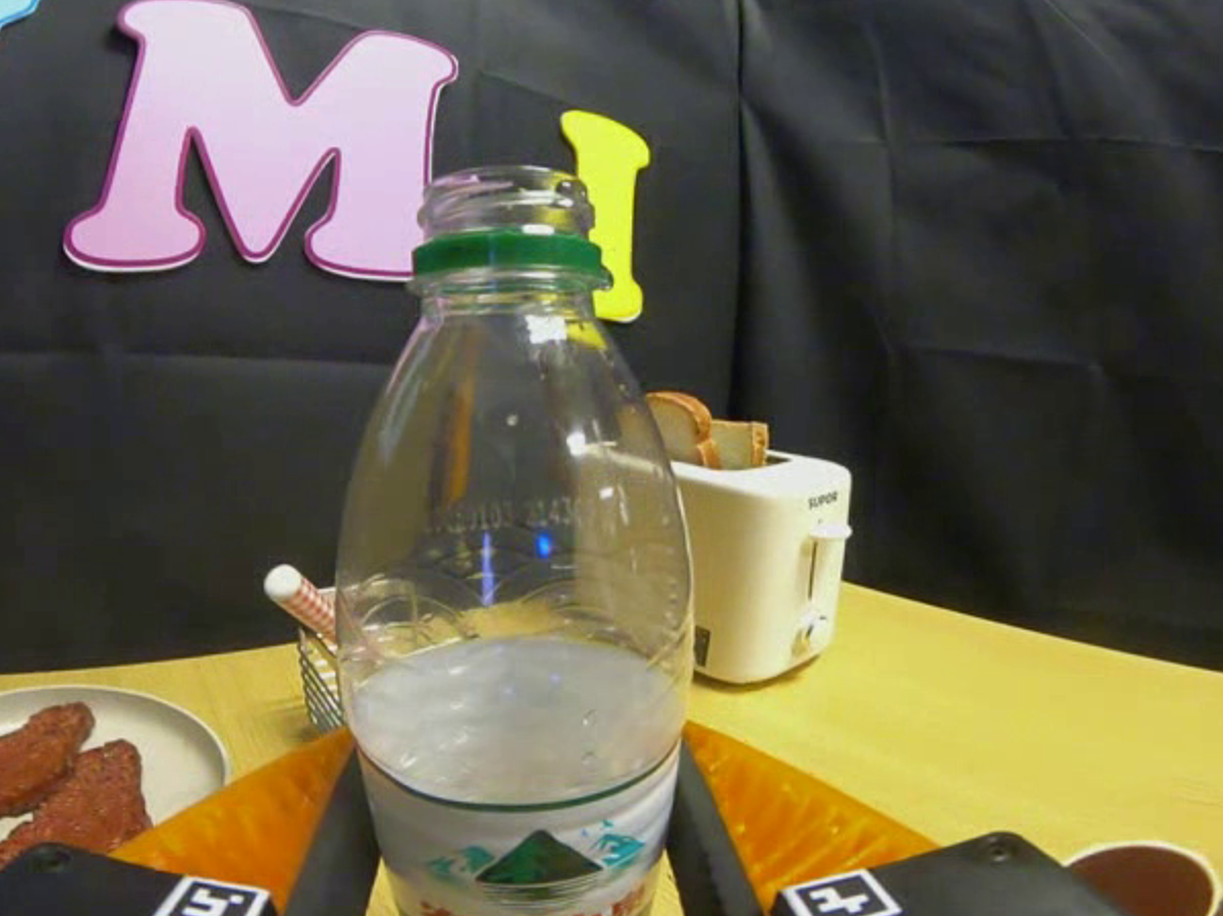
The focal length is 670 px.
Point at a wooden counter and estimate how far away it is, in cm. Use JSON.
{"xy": [1048, 718], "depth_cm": 32.8}
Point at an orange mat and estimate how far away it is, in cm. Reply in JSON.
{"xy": [823, 820], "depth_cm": 8.9}
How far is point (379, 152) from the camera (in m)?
0.53
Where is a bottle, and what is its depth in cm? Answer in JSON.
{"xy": [516, 657], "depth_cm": 9.1}
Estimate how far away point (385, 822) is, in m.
0.10
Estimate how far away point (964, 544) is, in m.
0.81
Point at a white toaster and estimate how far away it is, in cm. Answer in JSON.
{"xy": [765, 565], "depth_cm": 40.0}
